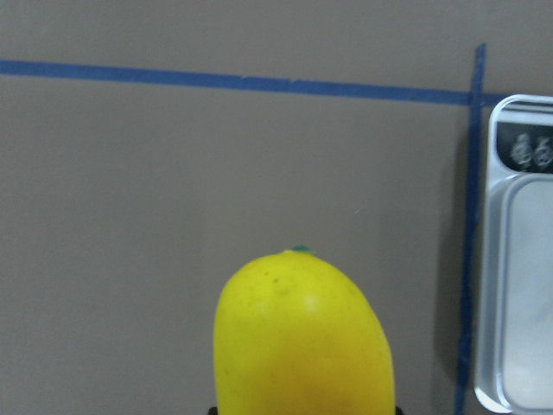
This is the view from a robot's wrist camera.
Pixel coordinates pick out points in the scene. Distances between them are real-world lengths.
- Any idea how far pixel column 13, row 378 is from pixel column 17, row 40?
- 22.5 centimeters
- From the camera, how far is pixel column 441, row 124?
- 28.6 centimeters
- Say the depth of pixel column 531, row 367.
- 25.5 centimeters
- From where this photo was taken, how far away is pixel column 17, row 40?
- 26.9 centimeters
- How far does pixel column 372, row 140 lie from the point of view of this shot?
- 28.3 centimeters
